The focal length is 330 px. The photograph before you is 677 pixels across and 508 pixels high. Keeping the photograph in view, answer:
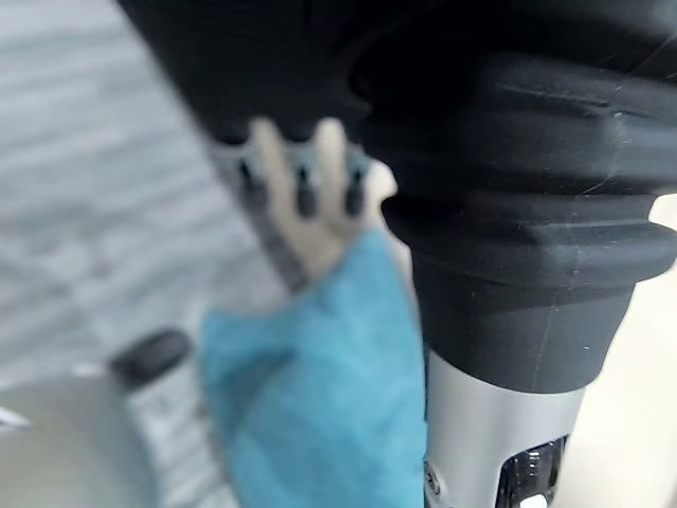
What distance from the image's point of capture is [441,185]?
69mm

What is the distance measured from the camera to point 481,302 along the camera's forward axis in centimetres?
7.5

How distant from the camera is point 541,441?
0.284 ft

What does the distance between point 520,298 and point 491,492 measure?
6.9 cm

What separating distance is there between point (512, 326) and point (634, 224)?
3.1 cm

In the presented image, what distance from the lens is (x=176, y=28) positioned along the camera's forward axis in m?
0.062

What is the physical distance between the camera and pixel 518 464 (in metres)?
0.090

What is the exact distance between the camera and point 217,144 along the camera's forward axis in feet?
0.342

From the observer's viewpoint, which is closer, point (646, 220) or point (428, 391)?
point (646, 220)

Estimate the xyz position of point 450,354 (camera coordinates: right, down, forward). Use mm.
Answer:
(28, 22, 89)

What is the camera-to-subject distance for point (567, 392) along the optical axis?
8.2 centimetres

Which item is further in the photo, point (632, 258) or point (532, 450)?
point (532, 450)

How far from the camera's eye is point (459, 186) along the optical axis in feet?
0.219

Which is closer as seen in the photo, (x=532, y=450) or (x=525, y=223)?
(x=525, y=223)

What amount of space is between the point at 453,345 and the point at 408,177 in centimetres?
4.4

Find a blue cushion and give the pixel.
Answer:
[318,402]

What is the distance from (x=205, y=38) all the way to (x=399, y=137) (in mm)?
42

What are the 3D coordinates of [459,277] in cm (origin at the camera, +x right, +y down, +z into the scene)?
(2.6, 0.1, 7.5)
